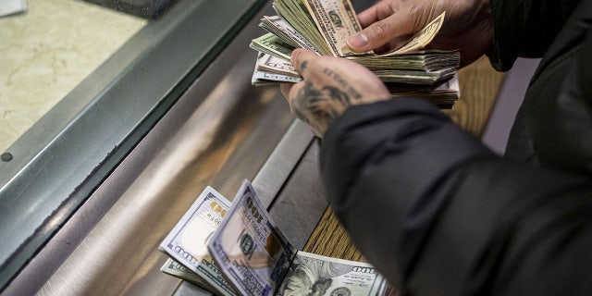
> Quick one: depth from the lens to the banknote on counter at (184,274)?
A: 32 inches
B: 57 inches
A
